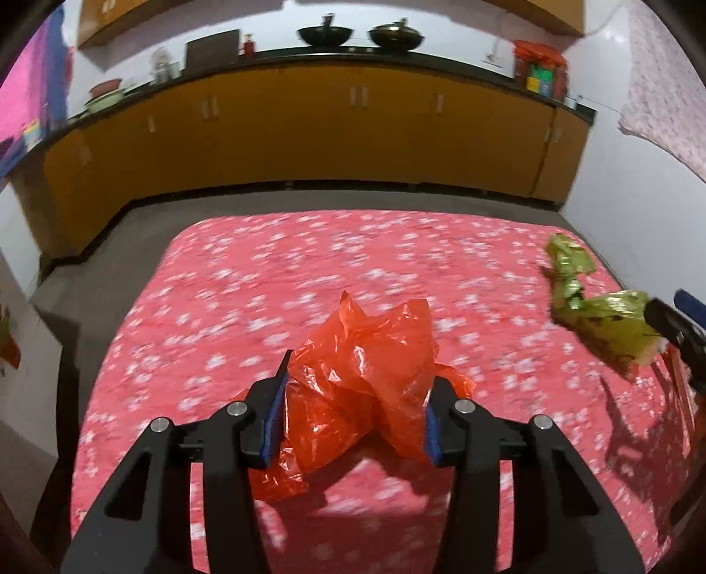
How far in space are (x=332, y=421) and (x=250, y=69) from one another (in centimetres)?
144.0

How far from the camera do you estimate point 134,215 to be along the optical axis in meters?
1.298

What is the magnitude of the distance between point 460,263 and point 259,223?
197 millimetres

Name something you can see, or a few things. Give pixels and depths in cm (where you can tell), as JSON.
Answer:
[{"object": "pink flowered tablecloth", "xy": [309, 265], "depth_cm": 21.4}, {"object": "crumpled orange plastic bag", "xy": [375, 344], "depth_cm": 9.7}, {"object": "green bag", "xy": [613, 322]}]

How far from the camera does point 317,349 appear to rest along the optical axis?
100 mm

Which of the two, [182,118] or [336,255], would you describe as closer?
[336,255]

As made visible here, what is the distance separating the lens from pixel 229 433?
0.061 m

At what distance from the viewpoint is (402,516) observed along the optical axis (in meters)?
0.091

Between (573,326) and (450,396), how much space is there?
0.603 ft

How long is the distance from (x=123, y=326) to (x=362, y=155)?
1355 millimetres

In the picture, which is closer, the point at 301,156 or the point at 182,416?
the point at 182,416

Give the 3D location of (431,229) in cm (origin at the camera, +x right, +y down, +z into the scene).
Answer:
(7.9, -5.6, 26.0)

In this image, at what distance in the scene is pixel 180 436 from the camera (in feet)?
0.199

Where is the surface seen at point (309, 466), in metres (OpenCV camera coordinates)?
(-0.014, 0.060, 0.076)

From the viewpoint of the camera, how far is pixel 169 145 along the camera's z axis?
1118 mm

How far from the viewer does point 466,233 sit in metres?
0.261

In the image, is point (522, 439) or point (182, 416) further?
point (182, 416)

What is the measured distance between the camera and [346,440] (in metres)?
0.087
